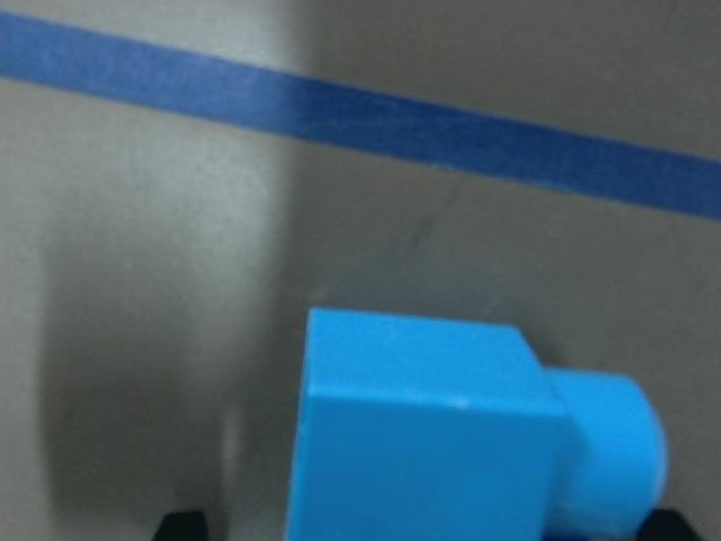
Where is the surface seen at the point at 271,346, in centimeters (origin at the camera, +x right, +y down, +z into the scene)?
(-1.6, 1.4, 14.2)

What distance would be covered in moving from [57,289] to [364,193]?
0.189 ft

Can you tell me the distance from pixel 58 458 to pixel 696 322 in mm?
124

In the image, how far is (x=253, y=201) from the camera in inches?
5.30

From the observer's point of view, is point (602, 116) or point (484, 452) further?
point (602, 116)

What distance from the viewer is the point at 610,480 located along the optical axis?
0.118 meters

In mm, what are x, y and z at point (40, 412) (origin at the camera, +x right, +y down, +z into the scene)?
(-60, 27, 146)

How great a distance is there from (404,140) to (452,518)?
0.062m

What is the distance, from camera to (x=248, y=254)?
5.41 inches

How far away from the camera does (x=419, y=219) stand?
13.7cm

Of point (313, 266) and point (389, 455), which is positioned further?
point (313, 266)

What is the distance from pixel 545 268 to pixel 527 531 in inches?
1.91

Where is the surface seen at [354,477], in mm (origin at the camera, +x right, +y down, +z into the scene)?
(-1, 29, 109)

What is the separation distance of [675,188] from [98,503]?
0.407ft

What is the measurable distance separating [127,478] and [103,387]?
2.0cm

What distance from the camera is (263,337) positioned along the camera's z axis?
142 mm

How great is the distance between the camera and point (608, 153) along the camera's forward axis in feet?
0.439

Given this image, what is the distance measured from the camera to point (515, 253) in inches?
5.47

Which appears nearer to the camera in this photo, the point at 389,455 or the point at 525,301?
the point at 389,455

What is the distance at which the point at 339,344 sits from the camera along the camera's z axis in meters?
0.119

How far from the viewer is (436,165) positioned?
13.4cm
